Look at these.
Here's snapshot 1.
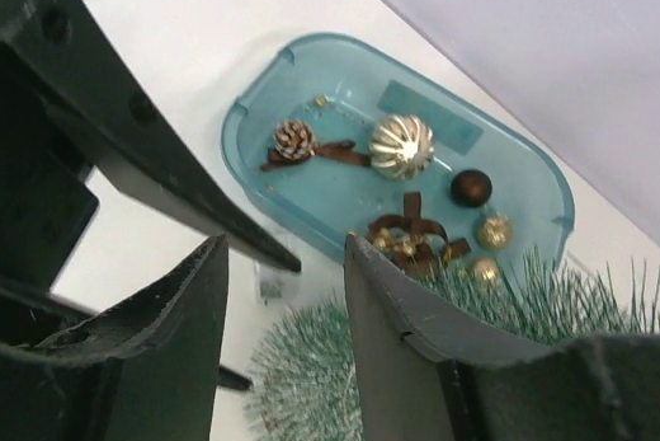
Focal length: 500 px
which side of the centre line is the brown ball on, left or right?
right

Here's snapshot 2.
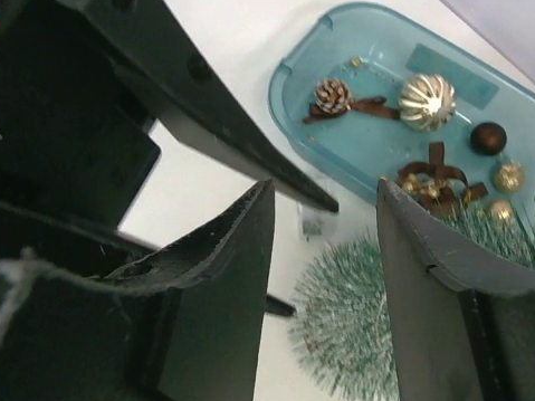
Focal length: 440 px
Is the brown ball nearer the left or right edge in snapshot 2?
right

